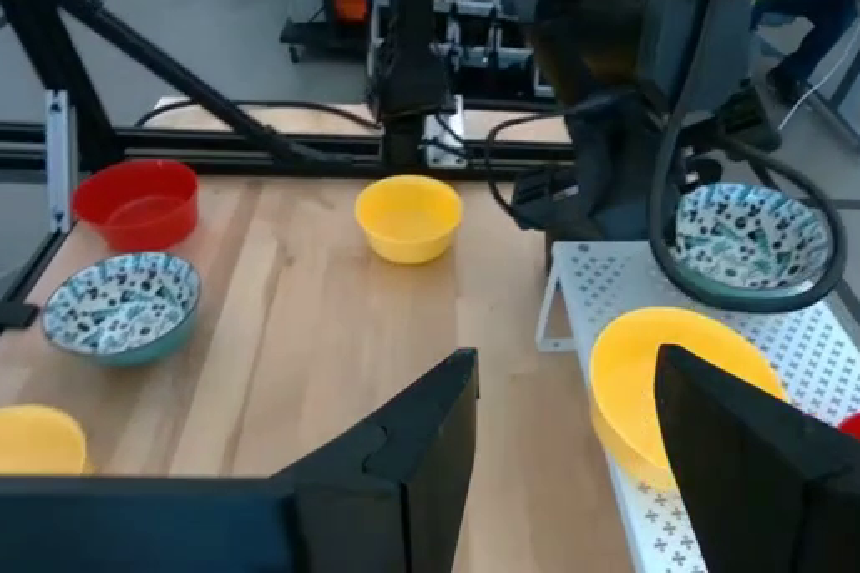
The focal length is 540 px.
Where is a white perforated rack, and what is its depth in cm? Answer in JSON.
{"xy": [605, 274], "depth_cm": 44.4}
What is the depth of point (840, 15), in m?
2.566
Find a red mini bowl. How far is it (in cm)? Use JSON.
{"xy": [134, 199], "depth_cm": 61.9}
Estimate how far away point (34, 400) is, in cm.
45.6
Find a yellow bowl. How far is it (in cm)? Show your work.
Pixel: (409, 206)
Opposite edges: (358, 219), (460, 219)
Size in pixels = 460 - 358 = 102 px
True size ≈ 11.5 cm
Depth = focal length * true size / size in pixels = 540 * 11.5 / 102 = 60.9 cm
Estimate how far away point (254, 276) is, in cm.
57.9
